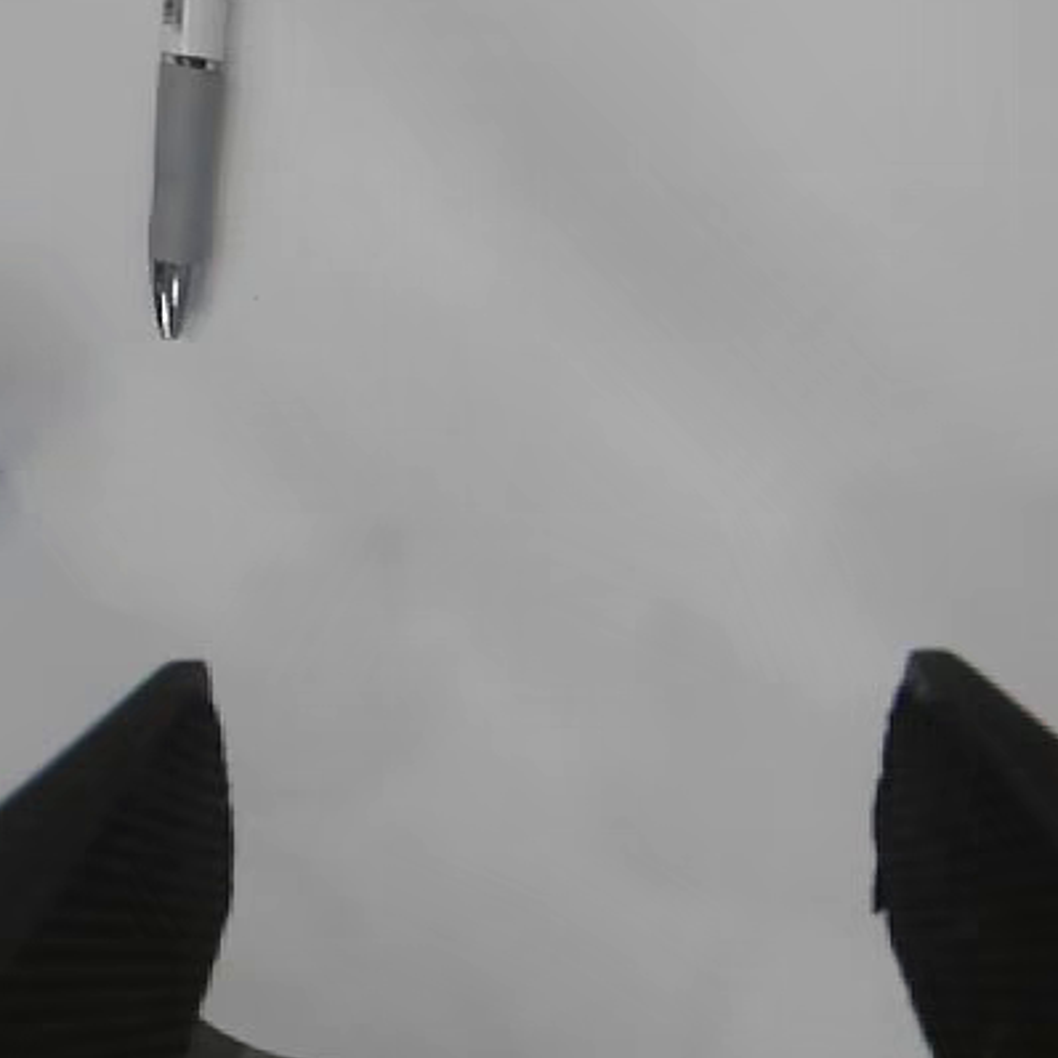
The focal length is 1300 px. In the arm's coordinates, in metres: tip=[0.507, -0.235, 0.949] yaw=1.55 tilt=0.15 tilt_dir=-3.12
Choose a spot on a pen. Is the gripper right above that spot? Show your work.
Pen: at (190, 163)
Going straight down, the gripper lands at: (536, 337)
Offset right in the image ≈ -0.068 m
Offset up in the image ≈ 0.036 m
Image right, in the arm's axes = (cos(yaw), sin(yaw)) = (cos(1.55), sin(1.55)) = (0.021, 1.000)
Image up, in the arm's axes = (-sin(yaw), cos(yaw)) = (-1.000, 0.021)
Move = offset right · image right + offset up · image up = -0.068 · (0.021, 1.000) + 0.036 · (-1.000, 0.021) = (-0.037, -0.067) m
New position = tip + move = (0.507, -0.235) + (-0.037, -0.067) = (0.470, -0.302) m
Distance to move = √((-0.037)² + (-0.067)²) = 0.077 m
Lined up (within 0.02 m)? 0.077 ≥ 0.02, so no
